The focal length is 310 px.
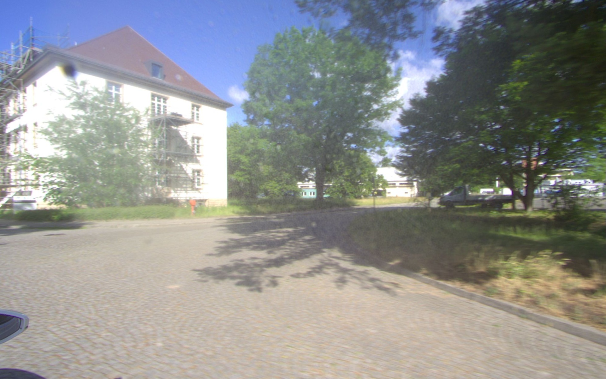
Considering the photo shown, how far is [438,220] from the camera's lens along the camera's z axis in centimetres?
1342

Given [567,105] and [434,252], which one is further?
[434,252]

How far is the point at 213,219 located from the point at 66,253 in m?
11.5

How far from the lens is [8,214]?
2138cm

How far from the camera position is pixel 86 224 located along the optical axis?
16760 mm

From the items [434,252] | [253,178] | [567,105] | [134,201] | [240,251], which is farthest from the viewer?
[253,178]

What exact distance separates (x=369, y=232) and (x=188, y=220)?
1215 centimetres

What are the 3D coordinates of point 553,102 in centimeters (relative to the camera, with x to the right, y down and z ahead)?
(352, -125, 437)

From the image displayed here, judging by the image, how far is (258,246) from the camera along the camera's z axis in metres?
9.31

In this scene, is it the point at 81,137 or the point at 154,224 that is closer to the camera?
the point at 154,224

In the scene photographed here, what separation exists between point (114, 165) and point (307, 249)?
64.0ft

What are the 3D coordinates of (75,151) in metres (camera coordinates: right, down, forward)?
(-15.40, -2.85, 20.97)

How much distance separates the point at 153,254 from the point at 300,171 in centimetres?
2830

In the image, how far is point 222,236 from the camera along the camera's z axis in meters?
11.4

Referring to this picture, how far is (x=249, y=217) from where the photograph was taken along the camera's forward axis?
2097 centimetres

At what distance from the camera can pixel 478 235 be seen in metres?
9.17

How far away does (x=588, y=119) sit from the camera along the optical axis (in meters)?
4.42

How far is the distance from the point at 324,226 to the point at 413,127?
976 centimetres

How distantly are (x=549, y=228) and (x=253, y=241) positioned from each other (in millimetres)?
11410

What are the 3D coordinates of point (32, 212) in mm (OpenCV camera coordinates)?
(-16901, 1028, 19351)

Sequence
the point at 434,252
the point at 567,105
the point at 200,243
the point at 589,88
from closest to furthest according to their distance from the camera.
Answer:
the point at 589,88 → the point at 567,105 → the point at 434,252 → the point at 200,243

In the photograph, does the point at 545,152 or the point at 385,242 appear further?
the point at 545,152

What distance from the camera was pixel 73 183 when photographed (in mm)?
20310
